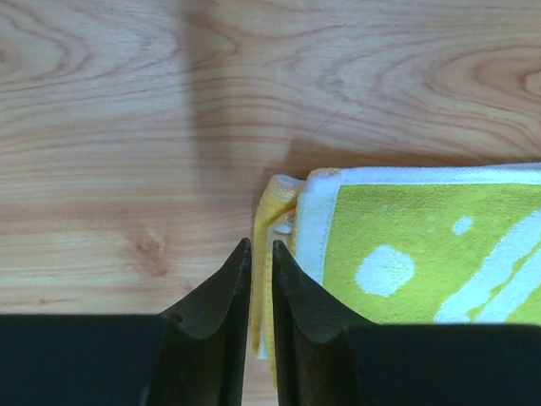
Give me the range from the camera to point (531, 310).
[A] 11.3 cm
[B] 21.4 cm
B
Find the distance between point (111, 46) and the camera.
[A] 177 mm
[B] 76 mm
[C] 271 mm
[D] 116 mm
D
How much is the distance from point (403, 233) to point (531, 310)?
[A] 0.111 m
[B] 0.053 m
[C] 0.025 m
A
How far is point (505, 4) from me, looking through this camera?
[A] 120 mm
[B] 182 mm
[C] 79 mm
A
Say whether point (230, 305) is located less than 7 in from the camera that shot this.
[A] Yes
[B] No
A
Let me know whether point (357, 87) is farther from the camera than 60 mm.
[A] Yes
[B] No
A
